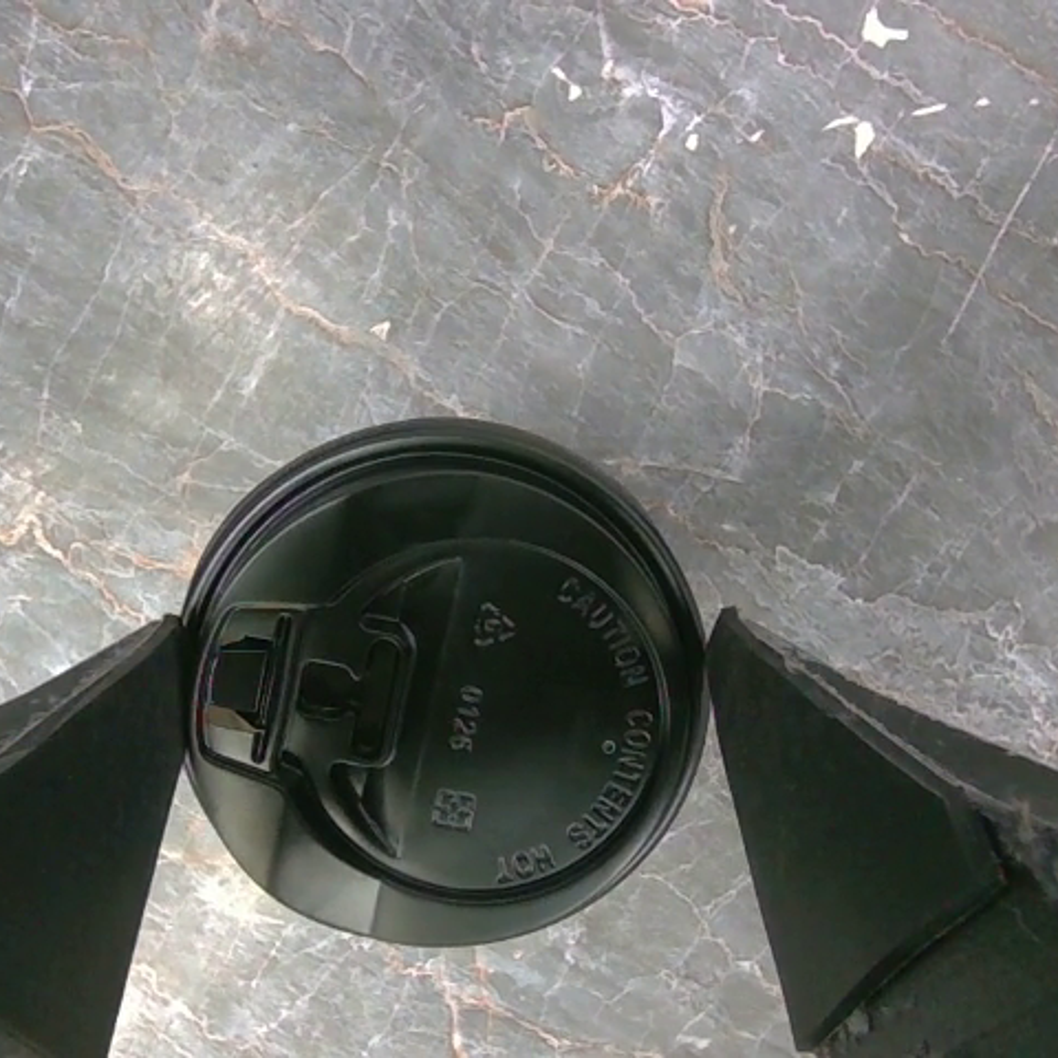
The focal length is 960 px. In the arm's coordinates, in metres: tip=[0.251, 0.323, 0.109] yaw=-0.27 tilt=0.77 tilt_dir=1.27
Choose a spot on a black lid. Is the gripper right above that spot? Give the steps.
Black lid: at (448, 728)
Spot straight below the gripper: (450, 639)
Gap right in the image ~ 0.000 m
Gap up in the image ~ -0.014 m
Image right, in the arm's axes = (cos(yaw), sin(yaw)) = (cos(-0.27), sin(-0.27)) = (0.964, -0.267)
Image up, in the arm's axes = (-sin(yaw), cos(yaw)) = (0.267, 0.964)
Move = gap right * image right + gap up * image up = 0.000 * (0.964, -0.267) + (-0.014) * (0.267, 0.964) = (-0.004, -0.013) m
New position = tip + move = (0.251, 0.323) + (-0.004, -0.013) = (0.247, 0.310) m
Length of the move = sqrt((-0.004)**2 + (-0.013)**2) = 0.014 m
Lined up (within 0.02 m)? 0.014 < 0.02, so yes
